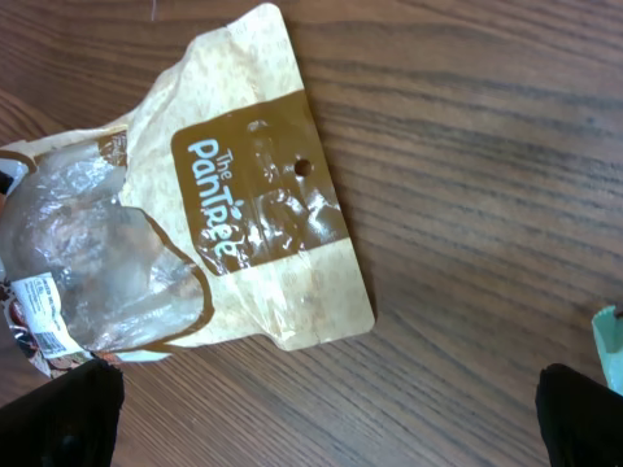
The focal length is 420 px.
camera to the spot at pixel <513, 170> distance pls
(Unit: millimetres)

Estimated at 160 mm.

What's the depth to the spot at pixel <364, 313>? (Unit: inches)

Roughly 7.5 in from the viewpoint.

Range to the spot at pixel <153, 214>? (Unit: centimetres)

It's about 20.5 cm away.

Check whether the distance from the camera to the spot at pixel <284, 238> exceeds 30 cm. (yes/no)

No

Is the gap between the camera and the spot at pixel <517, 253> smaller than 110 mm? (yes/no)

No

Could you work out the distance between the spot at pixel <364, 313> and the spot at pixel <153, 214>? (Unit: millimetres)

About 110 mm.

